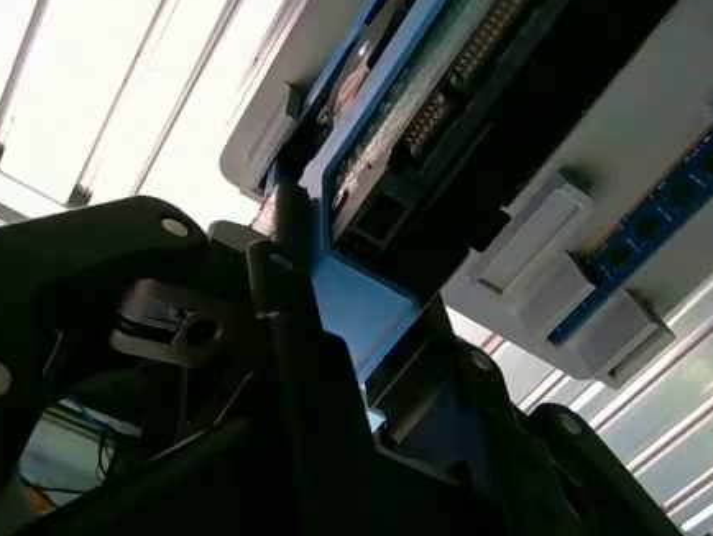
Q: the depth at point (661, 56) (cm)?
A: about 25.2 centimetres
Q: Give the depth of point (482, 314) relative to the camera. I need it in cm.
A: about 30.2 centimetres
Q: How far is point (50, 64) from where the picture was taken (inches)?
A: about 9.7 inches
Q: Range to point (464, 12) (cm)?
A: about 11.8 centimetres
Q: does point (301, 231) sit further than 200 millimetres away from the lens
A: no
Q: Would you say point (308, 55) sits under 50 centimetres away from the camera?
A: yes
